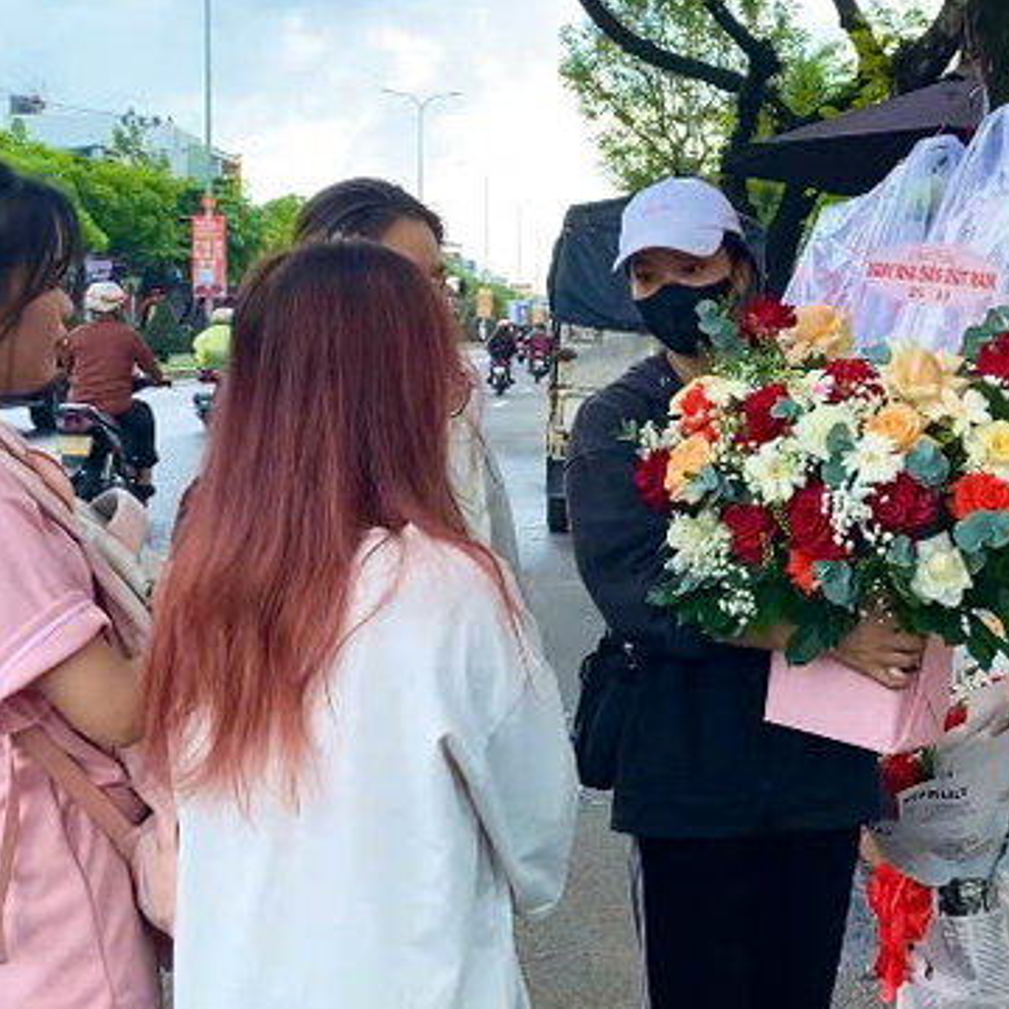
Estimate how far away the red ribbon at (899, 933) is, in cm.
272.5
